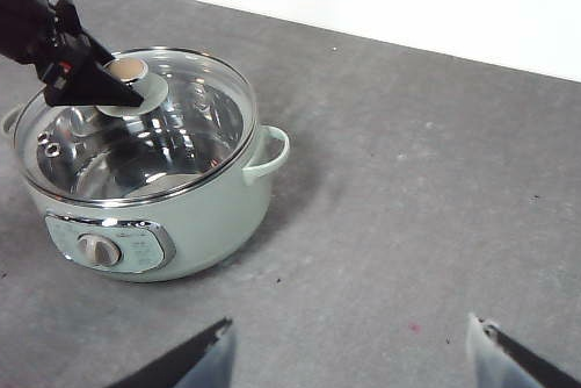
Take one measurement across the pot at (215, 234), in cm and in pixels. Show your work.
True span ≈ 22.6 cm
Edge pixels: (45, 221), (256, 109)
Span in pixels = sqrt((256 - 45)^2 + (221 - 109)^2) = 239 px
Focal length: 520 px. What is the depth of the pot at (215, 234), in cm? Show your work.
Distance = focal length * true span / span in pixels = 520 * 22.6 / 239 = 49.2 cm
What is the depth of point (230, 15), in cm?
92.7
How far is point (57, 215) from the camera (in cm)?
47.8
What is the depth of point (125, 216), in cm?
46.9
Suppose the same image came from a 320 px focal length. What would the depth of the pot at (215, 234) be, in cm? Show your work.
Distance = focal length * true span / span in pixels = 320 * 22.6 / 239 = 30.3 cm
